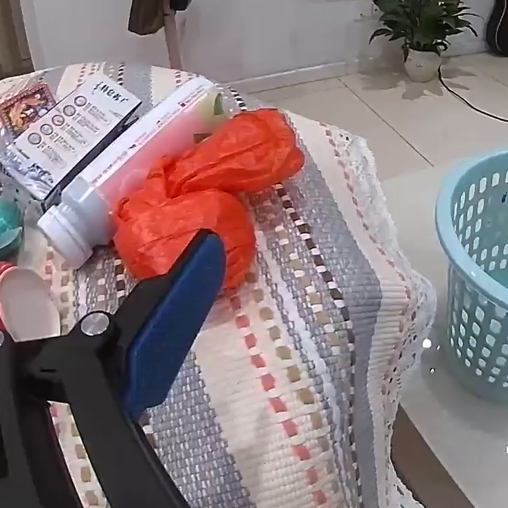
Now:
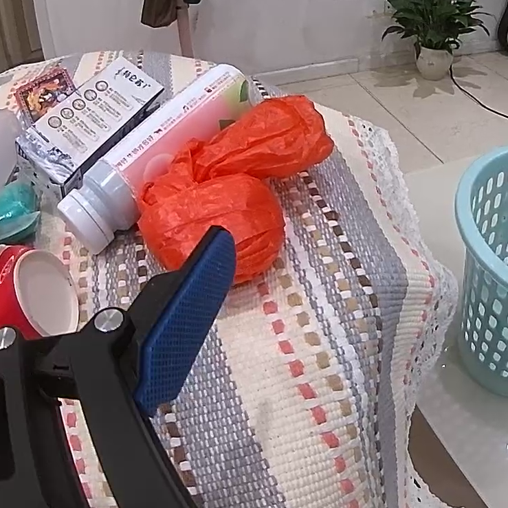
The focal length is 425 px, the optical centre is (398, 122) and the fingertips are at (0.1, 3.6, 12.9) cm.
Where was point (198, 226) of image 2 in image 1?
[169, 241]
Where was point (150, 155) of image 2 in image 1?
[126, 170]
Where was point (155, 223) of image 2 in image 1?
[129, 239]
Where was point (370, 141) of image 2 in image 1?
[348, 150]
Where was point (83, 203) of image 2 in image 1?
[61, 220]
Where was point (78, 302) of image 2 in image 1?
[59, 316]
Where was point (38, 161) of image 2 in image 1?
[19, 178]
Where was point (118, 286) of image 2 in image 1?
[98, 300]
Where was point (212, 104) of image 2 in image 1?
[186, 118]
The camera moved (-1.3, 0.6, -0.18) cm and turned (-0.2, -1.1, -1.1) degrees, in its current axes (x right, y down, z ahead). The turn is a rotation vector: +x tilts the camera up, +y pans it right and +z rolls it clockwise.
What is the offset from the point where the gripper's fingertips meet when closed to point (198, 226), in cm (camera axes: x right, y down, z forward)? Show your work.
Same point in image 1: (169, 241)
Lens distortion: too large to triangulate
Depth ≈ 17.4 cm
Right of the camera ≈ -9.1 cm
Down from the camera ≈ 4.7 cm
Offset = (right, down, depth) − fingertips = (-9.1, 4.7, 17.4) − (0.1, 3.6, 12.9) = (-9.2, 1.1, 4.5) cm
Between the fingers? no
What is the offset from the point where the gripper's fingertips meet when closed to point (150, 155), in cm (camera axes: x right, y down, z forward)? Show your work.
Same point in image 1: (126, 170)
Lens distortion: too large to triangulate
Depth ≈ 21.5 cm
Right of the camera ≈ -14.3 cm
Down from the camera ≈ 1.9 cm
Offset = (right, down, depth) − fingertips = (-14.3, 1.9, 21.5) − (0.1, 3.6, 12.9) = (-14.4, -1.7, 8.6) cm
Between the fingers? no
